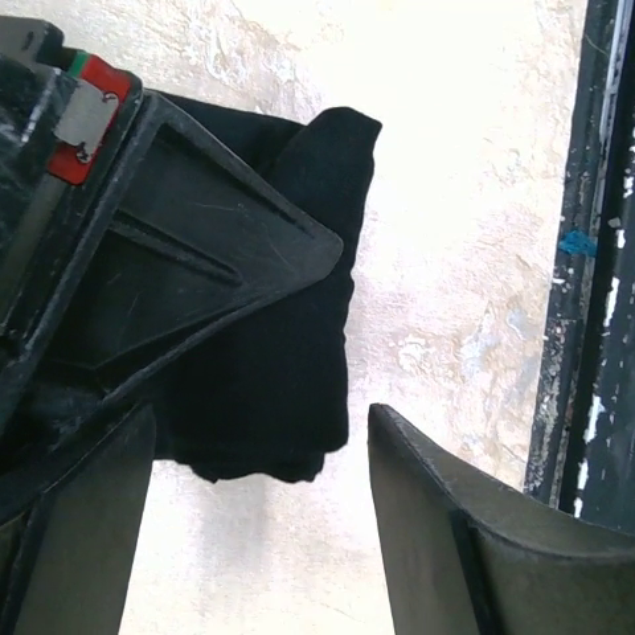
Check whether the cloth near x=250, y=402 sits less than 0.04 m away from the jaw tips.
Yes
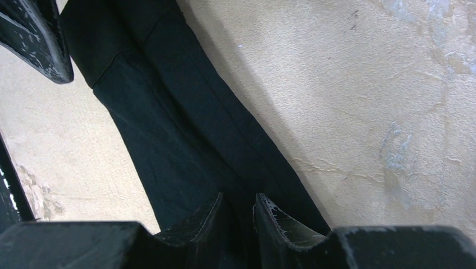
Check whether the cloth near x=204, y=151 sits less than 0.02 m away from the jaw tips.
No
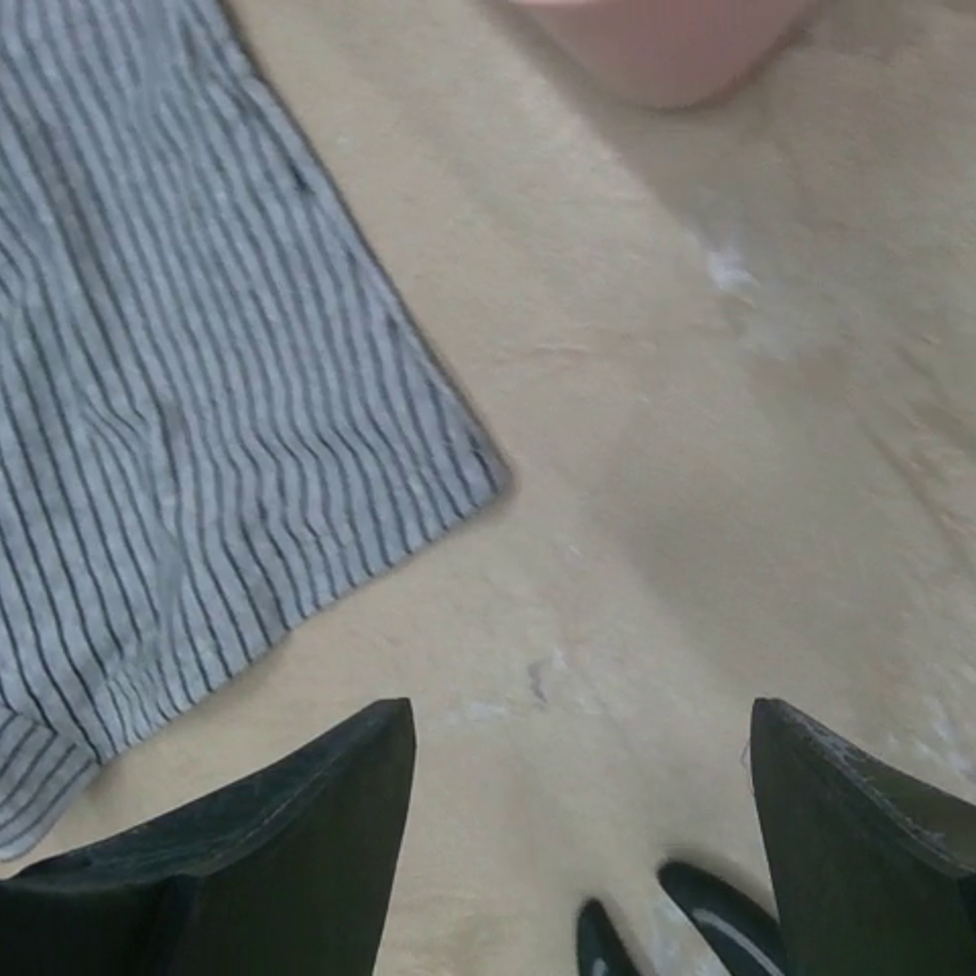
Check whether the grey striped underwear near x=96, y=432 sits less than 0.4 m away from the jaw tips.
Yes
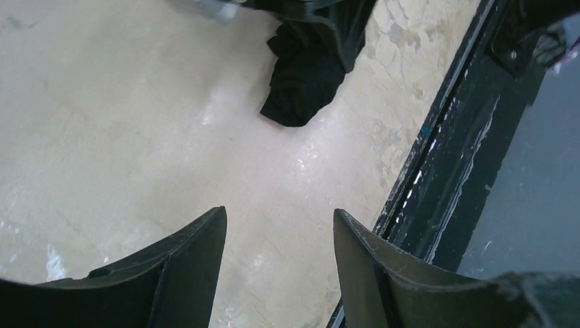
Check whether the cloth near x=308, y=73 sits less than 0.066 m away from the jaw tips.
No
